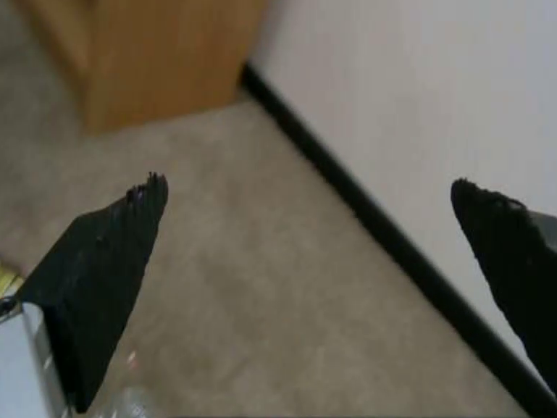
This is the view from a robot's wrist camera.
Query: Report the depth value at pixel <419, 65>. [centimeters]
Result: Its depth is about 59.5cm.
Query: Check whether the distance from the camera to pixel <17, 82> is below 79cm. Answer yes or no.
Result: Yes
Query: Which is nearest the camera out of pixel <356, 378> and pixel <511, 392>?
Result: Pixel <356, 378> is closer to the camera.
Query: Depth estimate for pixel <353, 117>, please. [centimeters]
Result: It's about 68.6cm away.
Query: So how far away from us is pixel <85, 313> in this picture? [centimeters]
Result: It's 7.7cm away.
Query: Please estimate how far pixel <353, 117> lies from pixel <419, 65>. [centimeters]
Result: They're about 14.0cm apart.
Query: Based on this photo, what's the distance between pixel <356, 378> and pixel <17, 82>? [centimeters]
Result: I'd say 57.6cm.
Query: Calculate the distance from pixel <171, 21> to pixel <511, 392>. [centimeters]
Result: That's roughly 73.1cm.
